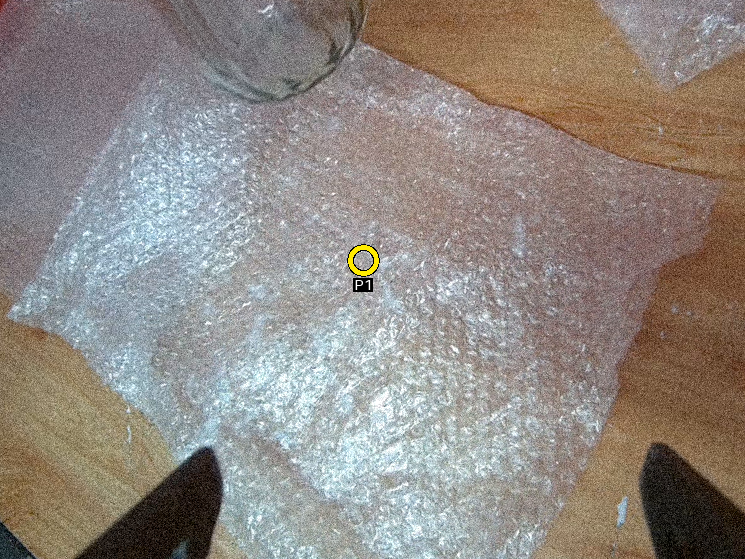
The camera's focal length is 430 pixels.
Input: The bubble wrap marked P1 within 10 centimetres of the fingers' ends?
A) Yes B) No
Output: B) No
